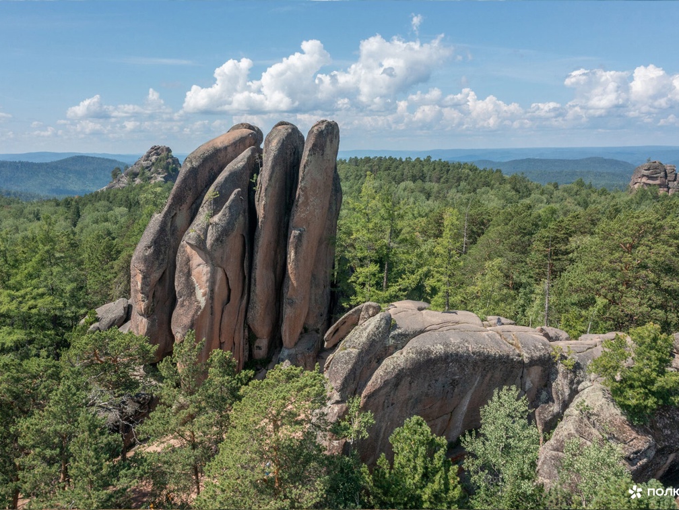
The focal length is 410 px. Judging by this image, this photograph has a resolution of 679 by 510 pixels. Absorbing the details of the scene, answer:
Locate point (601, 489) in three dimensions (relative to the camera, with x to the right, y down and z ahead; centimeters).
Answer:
(846, 754, 1327)

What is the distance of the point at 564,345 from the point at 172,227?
73.9ft

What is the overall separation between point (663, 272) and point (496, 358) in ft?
52.8

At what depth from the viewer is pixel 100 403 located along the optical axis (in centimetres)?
1820

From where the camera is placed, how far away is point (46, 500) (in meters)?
14.0

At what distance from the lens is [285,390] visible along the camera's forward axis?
532 inches

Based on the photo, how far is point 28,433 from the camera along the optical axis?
14.6 metres

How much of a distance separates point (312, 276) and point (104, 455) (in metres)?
14.0

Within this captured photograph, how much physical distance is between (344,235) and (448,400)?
40.6ft

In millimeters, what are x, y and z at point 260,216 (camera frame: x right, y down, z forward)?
(-4444, -2178, 23141)

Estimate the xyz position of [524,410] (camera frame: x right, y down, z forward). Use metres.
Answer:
(8.40, 7.05, 18.72)

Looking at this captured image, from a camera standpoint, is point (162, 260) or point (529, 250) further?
point (529, 250)

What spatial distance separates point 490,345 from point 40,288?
93.4 ft

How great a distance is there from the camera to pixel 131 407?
856 inches

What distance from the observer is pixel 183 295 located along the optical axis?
22.4m

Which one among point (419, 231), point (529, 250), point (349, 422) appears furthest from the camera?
point (419, 231)

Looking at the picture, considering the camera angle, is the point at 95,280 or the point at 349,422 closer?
the point at 349,422

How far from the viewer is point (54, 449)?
15103mm

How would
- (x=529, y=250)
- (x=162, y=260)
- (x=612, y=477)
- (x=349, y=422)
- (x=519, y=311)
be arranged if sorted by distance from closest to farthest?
(x=612, y=477), (x=349, y=422), (x=162, y=260), (x=519, y=311), (x=529, y=250)

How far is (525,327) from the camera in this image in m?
23.4

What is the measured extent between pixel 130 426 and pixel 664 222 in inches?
1412

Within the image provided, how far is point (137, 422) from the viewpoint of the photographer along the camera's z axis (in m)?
22.3

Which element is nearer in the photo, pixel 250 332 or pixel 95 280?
pixel 250 332
